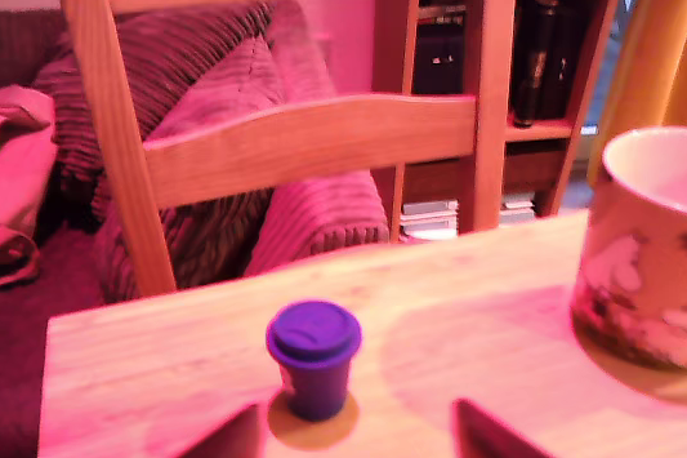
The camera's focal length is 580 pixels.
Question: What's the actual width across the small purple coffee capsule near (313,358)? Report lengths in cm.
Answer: Around 3.1 centimetres.

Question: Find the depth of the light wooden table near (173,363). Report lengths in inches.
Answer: Around 10.4 inches.

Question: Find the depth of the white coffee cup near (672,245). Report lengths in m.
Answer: Around 0.218 metres.

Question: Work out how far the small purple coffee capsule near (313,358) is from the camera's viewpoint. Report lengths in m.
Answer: Around 0.206 metres.

